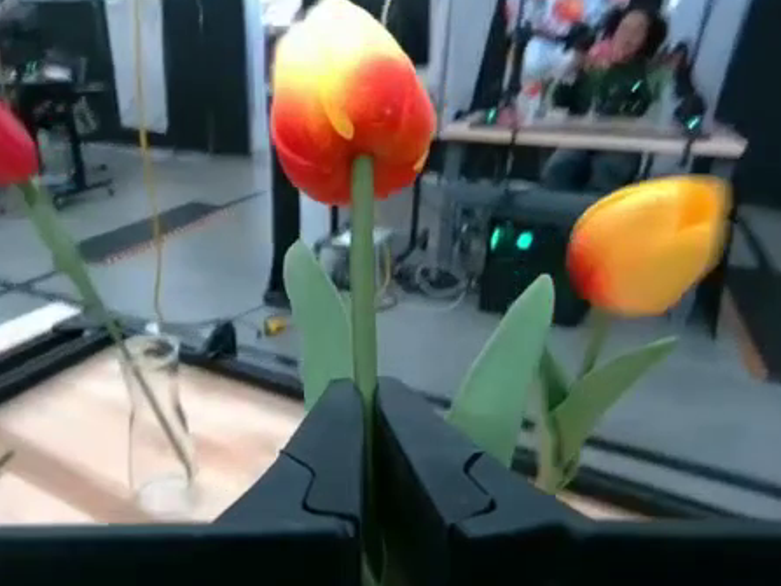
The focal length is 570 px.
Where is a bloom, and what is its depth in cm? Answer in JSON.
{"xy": [352, 105], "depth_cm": 10.2}
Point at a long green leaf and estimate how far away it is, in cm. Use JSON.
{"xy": [601, 387], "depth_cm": 21.7}
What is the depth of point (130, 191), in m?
5.036
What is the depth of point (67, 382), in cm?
64.9
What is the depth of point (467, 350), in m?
2.556
